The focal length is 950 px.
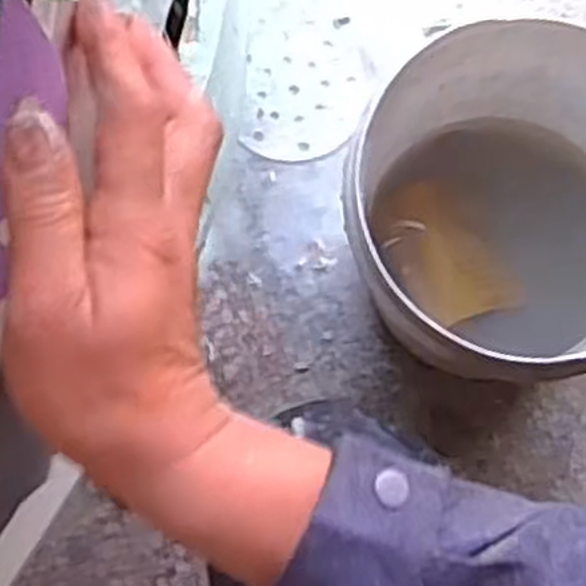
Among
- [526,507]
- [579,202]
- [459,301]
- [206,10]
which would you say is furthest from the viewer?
[579,202]

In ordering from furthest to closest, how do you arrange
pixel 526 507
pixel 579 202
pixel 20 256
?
pixel 579 202
pixel 526 507
pixel 20 256

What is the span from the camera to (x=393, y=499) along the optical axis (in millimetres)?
353

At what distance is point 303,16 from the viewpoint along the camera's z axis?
38.25 inches

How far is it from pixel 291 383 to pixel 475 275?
0.20 meters

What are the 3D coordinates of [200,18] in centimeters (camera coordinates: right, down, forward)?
(-5.3, -15.8, 55.2)

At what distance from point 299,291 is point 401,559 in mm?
587

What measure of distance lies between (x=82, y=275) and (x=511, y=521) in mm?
186

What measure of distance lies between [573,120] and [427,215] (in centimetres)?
15.7

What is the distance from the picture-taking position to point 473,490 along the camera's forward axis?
0.38 meters

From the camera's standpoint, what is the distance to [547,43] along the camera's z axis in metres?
0.72

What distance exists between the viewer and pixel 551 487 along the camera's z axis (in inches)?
34.41

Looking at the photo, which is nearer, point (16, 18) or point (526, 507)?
point (16, 18)

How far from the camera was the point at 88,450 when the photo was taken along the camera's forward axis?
339 mm

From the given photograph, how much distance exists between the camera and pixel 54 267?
0.33m

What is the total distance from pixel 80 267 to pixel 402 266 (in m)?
0.54

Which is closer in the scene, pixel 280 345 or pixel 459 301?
pixel 459 301

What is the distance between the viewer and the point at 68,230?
33.3 centimetres

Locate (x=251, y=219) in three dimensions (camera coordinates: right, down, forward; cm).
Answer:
(-4.0, -7.2, 93.6)

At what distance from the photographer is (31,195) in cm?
33.1

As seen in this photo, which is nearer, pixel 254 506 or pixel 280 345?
pixel 254 506

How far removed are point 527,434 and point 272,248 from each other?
300mm

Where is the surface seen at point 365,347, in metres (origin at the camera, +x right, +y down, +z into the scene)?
(0.069, 0.052, 0.908)
